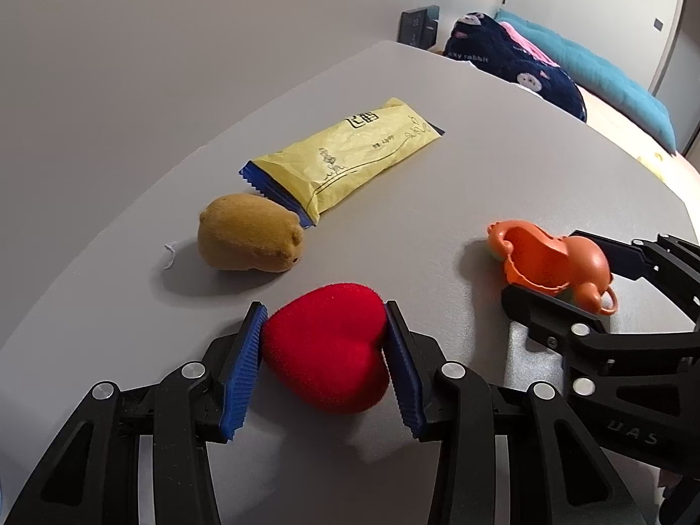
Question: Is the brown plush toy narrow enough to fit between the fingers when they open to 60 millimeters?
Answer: Yes.

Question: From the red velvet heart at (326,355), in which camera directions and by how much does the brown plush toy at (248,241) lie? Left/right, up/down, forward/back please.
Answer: 30 millimeters to the left; 37 millimeters up; 21 millimeters forward.

